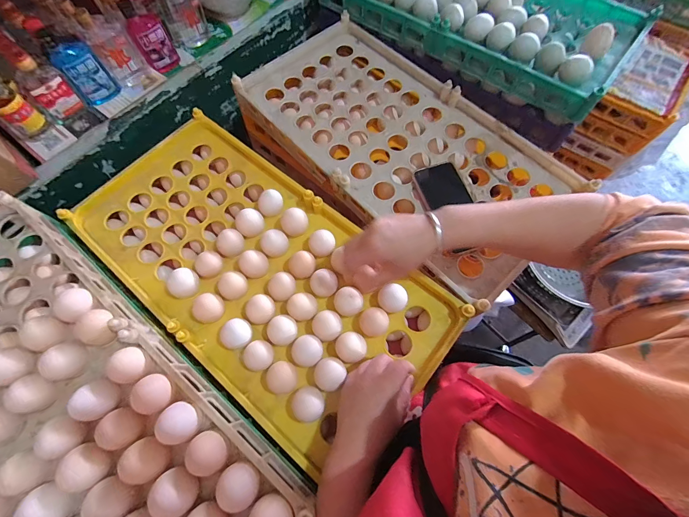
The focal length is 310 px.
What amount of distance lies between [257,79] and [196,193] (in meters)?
0.254

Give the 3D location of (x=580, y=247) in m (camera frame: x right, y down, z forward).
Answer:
(0.245, -0.012, 0.326)

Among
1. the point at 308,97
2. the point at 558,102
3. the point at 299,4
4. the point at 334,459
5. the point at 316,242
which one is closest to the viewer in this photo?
the point at 334,459

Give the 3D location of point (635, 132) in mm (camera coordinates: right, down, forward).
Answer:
(694, -299, 748)

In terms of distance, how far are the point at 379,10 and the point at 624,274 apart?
0.622 meters

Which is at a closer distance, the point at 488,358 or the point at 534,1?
the point at 488,358

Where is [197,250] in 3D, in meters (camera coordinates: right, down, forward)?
(-0.252, -0.014, 0.537)

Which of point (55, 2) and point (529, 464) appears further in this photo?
point (55, 2)

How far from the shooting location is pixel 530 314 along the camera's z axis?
0.931 metres

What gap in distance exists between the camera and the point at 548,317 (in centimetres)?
88.2

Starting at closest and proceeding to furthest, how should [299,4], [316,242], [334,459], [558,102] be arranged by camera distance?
1. [334,459]
2. [316,242]
3. [558,102]
4. [299,4]

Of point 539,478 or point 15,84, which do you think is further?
point 15,84

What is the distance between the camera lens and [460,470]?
223 millimetres

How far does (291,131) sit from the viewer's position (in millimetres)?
553

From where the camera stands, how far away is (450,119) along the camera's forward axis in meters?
0.578

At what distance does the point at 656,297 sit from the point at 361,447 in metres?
0.286

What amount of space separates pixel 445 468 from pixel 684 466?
0.134 metres

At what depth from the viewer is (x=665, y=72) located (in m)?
0.751

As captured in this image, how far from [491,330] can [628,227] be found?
102.7cm

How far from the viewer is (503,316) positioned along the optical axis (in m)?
1.327

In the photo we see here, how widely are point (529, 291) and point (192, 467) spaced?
90.5 centimetres

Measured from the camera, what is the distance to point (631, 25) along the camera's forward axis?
586 mm

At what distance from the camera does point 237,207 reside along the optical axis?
0.553m
